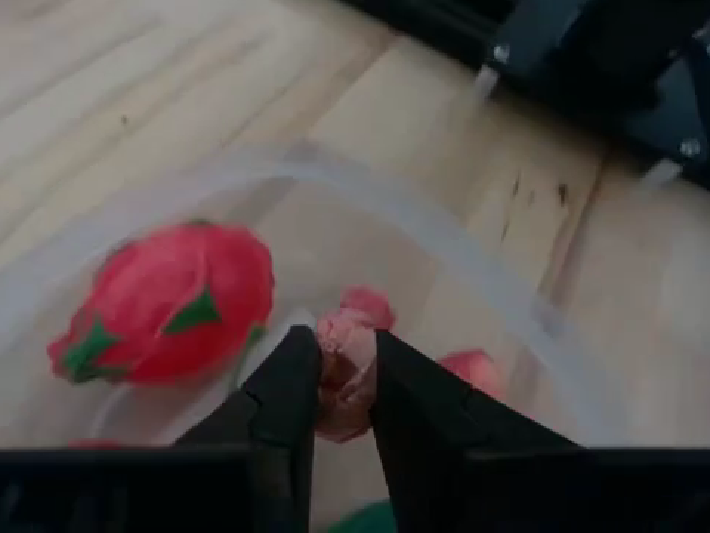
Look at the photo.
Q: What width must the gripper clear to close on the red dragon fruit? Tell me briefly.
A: Just about 4.3cm.
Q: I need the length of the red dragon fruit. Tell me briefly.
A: Best guess, 6.8cm.
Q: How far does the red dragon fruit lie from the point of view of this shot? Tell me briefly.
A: Depth: 13.6cm.
